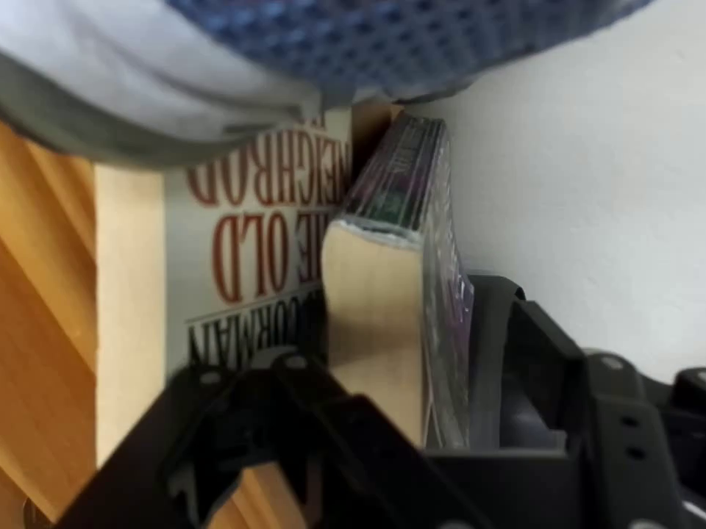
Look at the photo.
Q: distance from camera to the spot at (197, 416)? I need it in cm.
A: The camera sees the spot at (197, 416) at a depth of 10.0 centimeters.
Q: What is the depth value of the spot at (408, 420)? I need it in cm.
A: Measured from the camera, the spot at (408, 420) is 14.0 centimeters away.
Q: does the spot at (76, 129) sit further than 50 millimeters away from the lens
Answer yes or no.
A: Yes.
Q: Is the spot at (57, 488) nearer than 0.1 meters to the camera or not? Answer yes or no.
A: No.
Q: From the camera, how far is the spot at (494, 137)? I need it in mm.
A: The spot at (494, 137) lies at roughly 341 millimeters from the camera.
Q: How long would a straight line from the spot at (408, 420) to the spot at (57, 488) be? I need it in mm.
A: The 3D distance between the spot at (408, 420) and the spot at (57, 488) comes to 113 millimeters.
